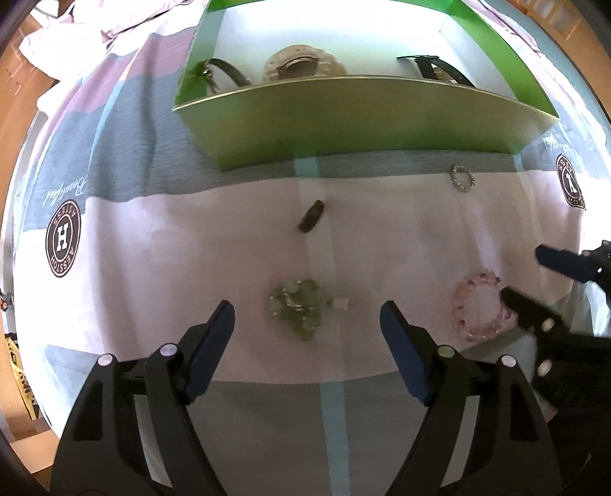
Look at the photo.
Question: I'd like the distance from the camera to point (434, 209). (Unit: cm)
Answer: about 15 centimeters

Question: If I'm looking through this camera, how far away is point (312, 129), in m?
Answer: about 0.13 meters

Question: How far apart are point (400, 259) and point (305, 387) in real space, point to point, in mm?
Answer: about 102 millimeters

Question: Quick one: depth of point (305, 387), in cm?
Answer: about 13 centimeters

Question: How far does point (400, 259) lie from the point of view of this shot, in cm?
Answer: about 15 centimeters

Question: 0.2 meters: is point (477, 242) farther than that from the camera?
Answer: no

